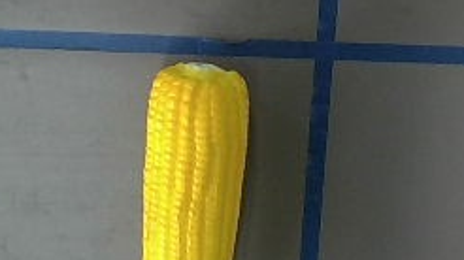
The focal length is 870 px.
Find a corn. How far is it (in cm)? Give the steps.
Position in the image: (197, 100)
Edges: (144, 229), (234, 235)
Span in pixels = √((234 − 144)² + (235 − 229)²) = 90 px
Physical span ≈ 4.6 cm
Distance = focal length × physical span ÷ span in pixels = 870 × 4.6 ÷ 90 = 44.5 cm
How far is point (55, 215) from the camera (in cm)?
47.7
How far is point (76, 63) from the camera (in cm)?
45.9
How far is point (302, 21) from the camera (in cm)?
45.8
